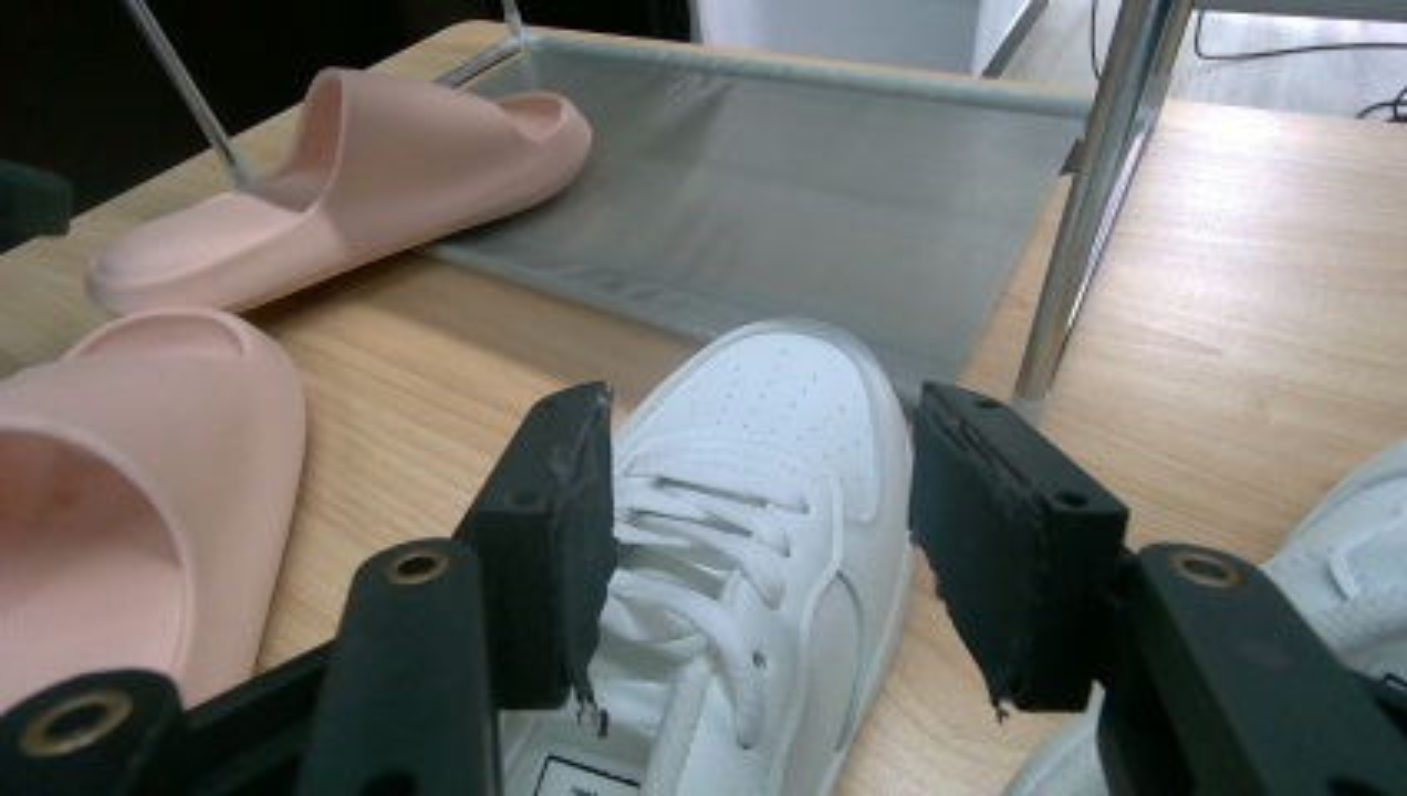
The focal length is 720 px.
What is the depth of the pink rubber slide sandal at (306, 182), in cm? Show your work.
Physical size ~ 25.0 cm
Endpoints: (93, 260), (552, 94)
Size in pixels = sqrt((552 - 93)**2 + (260 - 94)**2) = 488 px
Distance = focal length * physical size / size in pixels = 720 * 25.0 / 488 = 36.9 cm
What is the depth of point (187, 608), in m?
0.22
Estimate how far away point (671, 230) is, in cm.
37.8
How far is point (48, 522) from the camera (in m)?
0.29
